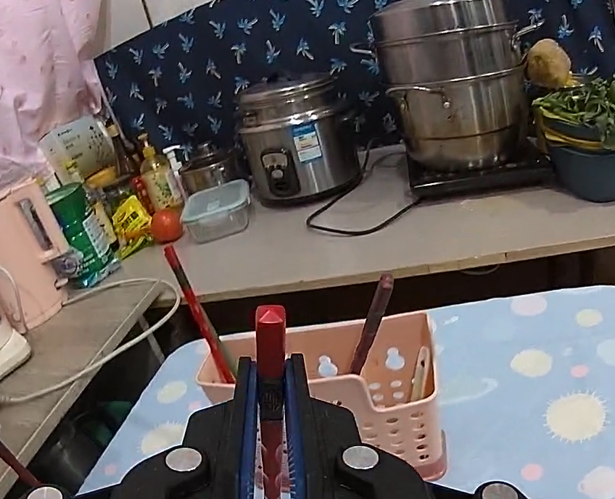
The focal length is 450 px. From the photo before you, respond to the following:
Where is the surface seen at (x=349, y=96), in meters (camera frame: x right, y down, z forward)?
(0.113, -0.399, 1.128)

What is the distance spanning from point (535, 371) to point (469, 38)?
53.5 cm

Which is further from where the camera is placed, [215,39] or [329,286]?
[215,39]

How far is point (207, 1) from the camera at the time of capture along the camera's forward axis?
44.70 inches

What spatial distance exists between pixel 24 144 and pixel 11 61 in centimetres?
22.1

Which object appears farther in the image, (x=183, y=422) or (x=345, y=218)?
(x=345, y=218)

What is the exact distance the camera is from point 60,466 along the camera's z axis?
0.583m

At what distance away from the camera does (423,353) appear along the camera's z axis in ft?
1.157

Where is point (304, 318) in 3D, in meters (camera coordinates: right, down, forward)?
(-0.005, 0.113, 0.734)

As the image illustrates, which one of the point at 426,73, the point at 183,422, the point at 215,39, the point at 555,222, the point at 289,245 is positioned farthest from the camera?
the point at 215,39

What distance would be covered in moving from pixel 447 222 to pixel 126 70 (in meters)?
1.005

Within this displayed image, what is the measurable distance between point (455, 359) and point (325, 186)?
0.541 metres

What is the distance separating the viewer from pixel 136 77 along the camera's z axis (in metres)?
1.179

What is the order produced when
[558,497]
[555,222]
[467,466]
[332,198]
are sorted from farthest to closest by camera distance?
[332,198], [555,222], [467,466], [558,497]

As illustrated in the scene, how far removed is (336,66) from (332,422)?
111.1cm

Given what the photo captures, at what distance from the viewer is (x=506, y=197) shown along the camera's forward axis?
752mm

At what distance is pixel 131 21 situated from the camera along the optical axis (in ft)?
3.893

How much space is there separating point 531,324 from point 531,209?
0.276 m

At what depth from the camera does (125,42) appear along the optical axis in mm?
1126

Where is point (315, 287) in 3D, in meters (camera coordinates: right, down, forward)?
(0.013, 0.056, 0.674)

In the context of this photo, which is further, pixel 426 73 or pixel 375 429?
pixel 426 73

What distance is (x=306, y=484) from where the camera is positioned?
0.073m

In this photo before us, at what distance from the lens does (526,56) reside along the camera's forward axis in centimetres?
78.4
